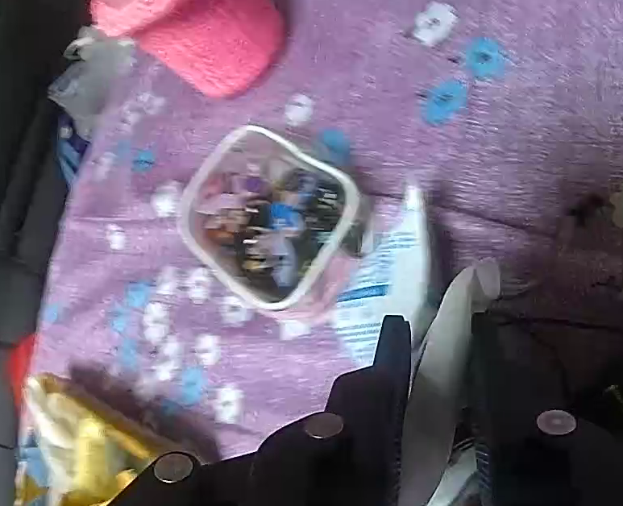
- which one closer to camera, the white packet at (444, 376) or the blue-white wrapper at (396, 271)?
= white packet
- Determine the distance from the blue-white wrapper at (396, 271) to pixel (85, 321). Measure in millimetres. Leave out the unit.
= 273
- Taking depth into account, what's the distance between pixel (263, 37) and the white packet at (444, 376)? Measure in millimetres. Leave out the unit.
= 246
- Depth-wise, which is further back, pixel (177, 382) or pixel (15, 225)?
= pixel (15, 225)
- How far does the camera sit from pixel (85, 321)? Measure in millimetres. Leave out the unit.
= 344
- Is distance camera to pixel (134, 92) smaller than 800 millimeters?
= Yes
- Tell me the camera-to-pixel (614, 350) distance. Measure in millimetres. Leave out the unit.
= 142
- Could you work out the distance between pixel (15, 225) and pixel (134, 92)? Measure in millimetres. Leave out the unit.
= 818
